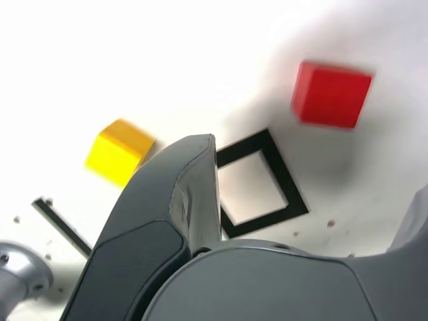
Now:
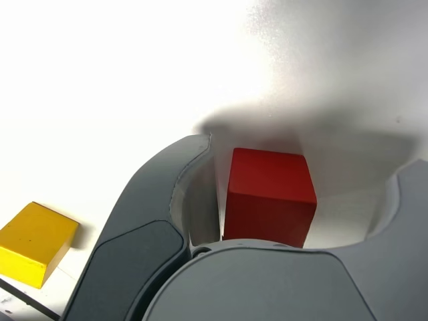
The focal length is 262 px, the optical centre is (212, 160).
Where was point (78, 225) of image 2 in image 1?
[153, 142]
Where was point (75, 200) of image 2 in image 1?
[159, 116]
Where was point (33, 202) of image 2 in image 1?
[120, 118]
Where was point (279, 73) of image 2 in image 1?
[343, 0]
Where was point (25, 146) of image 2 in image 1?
[131, 62]
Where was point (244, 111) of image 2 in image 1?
[314, 30]
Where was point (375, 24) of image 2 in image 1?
out of view
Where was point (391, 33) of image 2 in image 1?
out of view
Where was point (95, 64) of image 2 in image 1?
out of view
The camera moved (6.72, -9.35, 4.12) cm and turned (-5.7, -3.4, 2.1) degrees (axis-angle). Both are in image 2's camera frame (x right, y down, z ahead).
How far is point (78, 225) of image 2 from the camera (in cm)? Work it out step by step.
Match in image 1: (153, 142)
Lens distortion: small
With the camera's turn undone = (153, 142) rotated by (5.7, 3.4, -2.1) degrees = (167, 118)
Shift in y = 118 - 225 = -107 px
Pixels from centre = 118 - 160 = -42 px
Depth = (focal length * move down - pixels from centre * move ahead) / shift = (262 * (-9.35) - (-42) * 4.12) / (-107) = (-2449.7 - (-173.04)) / (-107) = -2276.66 / (-107) = 21.3 cm
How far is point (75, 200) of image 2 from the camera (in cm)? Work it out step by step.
Match in image 1: (159, 116)
Lens distortion: small
With the camera's turn undone = (159, 116) rotated by (5.7, 3.4, -2.1) degrees = (172, 91)
Shift in y = 91 - 200 = -109 px
Pixels from centre = 91 - 160 = -69 px
Depth = (focal length * move down - pixels from centre * move ahead) / shift = (262 * (-9.35) - (-69) * 4.12) / (-109) = (-2449.7 - (-284.28)) / (-109) = -2165.42 / (-109) = 19.9 cm
